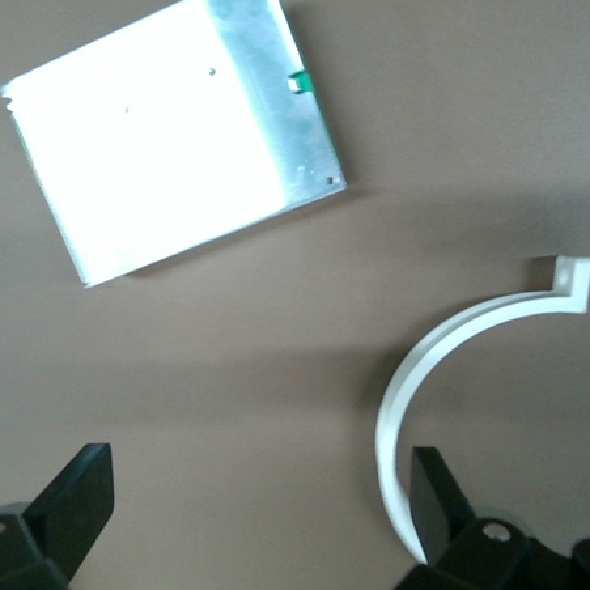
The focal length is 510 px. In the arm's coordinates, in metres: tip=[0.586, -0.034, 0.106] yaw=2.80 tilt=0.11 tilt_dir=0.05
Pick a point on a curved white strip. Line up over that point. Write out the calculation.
Curved white strip: pixel (572, 275)
Where the gripper would land: (294, 369)
Offset right in the image: about 0.132 m
Offset up in the image: about 0.052 m
Image right, in the arm's axes = (cos(yaw), sin(yaw)) = (cos(2.80), sin(2.80)) = (-0.942, 0.335)
Image up, in the arm's axes = (-sin(yaw), cos(yaw)) = (-0.335, -0.942)
Move = offset right * image right + offset up * image up = 0.132 * (-0.942, 0.335) + 0.052 * (-0.335, -0.942) = (-0.142, -0.005) m
Goal = tip + move = (0.586, -0.034) + (-0.142, -0.005) = (0.444, -0.039) m
Length of the move = sqrt((-0.142)^2 + (-0.005)^2) = 0.142 m
Lined up before moving (within 0.02 m)? 0.142 >= 0.02, so no
